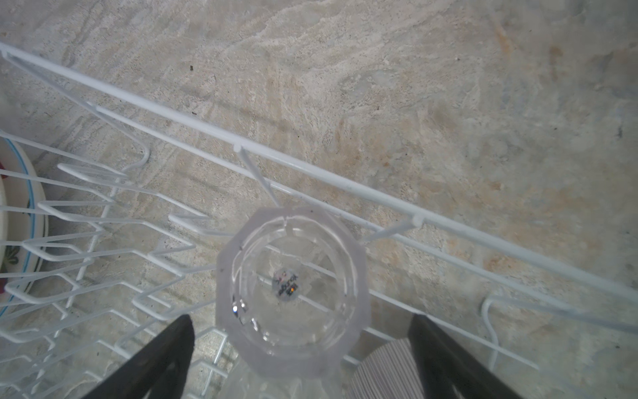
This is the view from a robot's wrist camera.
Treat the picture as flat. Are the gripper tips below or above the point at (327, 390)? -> above
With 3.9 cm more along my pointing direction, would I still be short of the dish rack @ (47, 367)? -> yes
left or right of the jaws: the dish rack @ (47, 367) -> left
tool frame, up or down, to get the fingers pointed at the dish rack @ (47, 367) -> down
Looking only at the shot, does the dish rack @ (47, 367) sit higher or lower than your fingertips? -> lower
